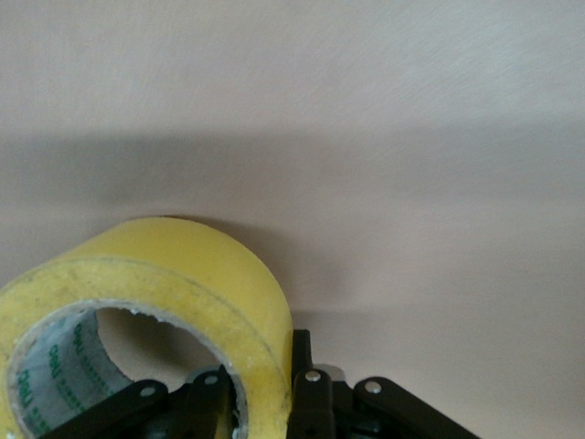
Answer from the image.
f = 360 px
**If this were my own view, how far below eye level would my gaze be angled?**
73 degrees

